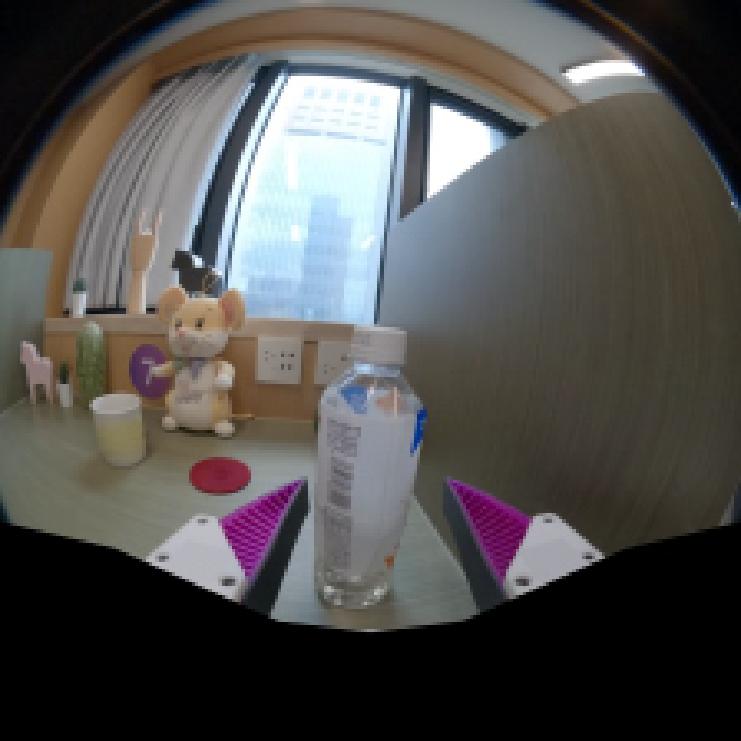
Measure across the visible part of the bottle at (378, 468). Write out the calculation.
Actual size ≈ 5.5 cm
Opposite edges: (319, 465), (415, 470)
Size in the image = √((415 − 319)² + (470 − 465)²) = 96 px
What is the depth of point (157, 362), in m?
0.483
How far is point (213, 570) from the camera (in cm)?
6.3
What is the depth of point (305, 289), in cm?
116.2
